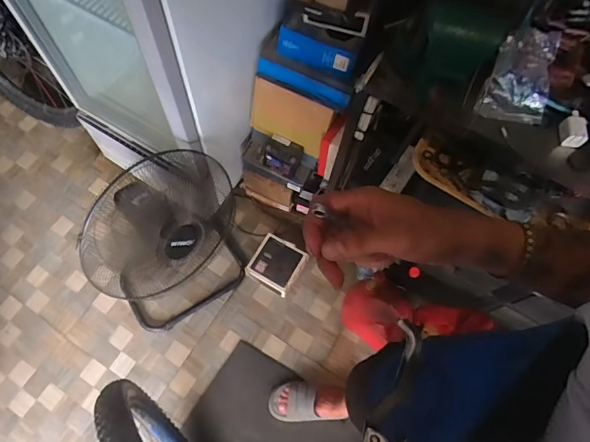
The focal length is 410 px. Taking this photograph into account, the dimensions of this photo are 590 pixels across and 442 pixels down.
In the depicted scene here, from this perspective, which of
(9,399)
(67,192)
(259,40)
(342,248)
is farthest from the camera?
(67,192)

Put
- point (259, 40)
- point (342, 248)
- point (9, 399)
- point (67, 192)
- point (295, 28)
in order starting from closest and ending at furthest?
1. point (342, 248)
2. point (295, 28)
3. point (259, 40)
4. point (9, 399)
5. point (67, 192)

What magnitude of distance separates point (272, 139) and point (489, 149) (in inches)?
26.98

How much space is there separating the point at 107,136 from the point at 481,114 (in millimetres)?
1168

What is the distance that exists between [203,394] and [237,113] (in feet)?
3.04

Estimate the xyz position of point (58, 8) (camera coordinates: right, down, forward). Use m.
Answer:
(-0.623, -0.560, 1.044)

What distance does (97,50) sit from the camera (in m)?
1.21

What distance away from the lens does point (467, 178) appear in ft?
2.77

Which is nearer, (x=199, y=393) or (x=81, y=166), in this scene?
(x=199, y=393)

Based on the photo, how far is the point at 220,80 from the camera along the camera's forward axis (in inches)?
49.27

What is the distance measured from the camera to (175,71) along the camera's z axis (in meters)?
0.87

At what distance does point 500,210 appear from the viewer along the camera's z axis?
787 millimetres

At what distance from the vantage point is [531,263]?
383mm

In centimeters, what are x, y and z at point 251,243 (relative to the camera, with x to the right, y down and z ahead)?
(-17.3, 8.7, 158.8)

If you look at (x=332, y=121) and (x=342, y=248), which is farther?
(x=332, y=121)

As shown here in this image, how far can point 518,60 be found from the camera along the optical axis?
0.76 meters

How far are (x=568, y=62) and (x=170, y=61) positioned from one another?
0.77 m

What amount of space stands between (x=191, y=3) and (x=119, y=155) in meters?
0.70

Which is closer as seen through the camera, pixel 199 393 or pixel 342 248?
pixel 342 248

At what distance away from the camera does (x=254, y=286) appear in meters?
1.51

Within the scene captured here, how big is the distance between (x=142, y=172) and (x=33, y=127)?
2.384 feet

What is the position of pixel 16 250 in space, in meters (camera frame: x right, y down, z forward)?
(-1.047, 0.110, 1.481)

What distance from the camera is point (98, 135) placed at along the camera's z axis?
1424 millimetres
